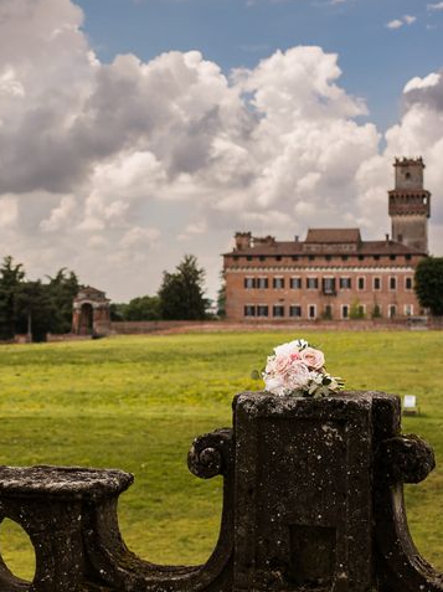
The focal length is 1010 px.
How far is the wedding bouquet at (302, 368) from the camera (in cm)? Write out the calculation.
Edge pixels: (262, 381), (343, 381)
Actual size ≈ 38.2 cm
Size in the image = 343 − 262 = 81 px
Depth = focal length × actual size / size in the image = 1010 × 38.2 / 81 = 476.3 cm
